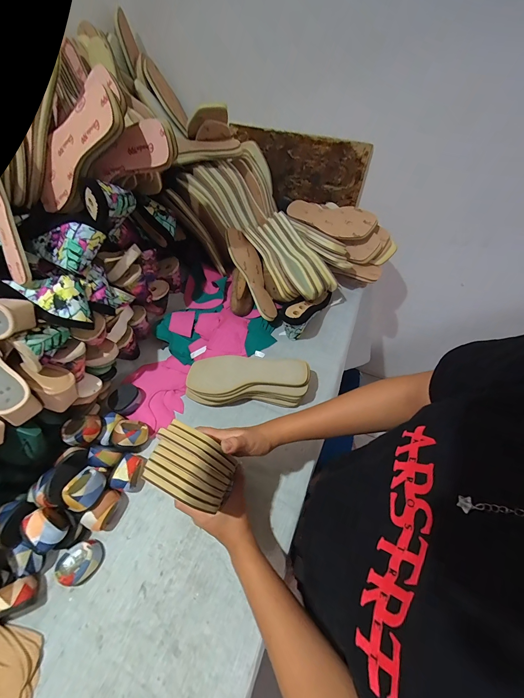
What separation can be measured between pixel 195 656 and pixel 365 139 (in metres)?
0.949

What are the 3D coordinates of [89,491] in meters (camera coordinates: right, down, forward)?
(-0.281, 0.232, 0.463)

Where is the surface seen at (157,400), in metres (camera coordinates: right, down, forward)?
(-0.224, 0.111, 0.613)

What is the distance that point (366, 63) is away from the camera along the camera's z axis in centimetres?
34.7

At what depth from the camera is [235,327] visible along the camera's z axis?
69.4 centimetres

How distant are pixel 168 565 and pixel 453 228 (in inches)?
35.80

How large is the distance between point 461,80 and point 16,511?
80.3 cm

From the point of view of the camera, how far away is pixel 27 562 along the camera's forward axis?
441mm

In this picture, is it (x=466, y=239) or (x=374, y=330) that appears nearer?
(x=466, y=239)

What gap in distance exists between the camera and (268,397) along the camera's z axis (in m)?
0.584

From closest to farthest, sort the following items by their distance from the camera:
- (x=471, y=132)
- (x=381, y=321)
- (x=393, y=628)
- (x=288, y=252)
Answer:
(x=393, y=628), (x=471, y=132), (x=288, y=252), (x=381, y=321)

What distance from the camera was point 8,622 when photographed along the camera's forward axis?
0.429 m

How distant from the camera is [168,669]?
1.317ft

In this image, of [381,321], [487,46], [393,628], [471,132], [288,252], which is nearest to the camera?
[393,628]

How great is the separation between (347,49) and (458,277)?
71.9 cm

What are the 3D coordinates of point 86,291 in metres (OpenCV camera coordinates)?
(-0.310, -0.102, 0.503)

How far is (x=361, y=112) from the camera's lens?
1.595 ft

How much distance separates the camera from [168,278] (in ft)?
2.323

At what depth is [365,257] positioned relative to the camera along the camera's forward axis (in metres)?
0.702

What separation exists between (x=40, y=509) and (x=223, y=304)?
53.0 centimetres

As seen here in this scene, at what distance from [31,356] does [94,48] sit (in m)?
0.532

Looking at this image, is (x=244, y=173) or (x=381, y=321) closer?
(x=244, y=173)

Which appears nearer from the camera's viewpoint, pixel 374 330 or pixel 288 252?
pixel 288 252
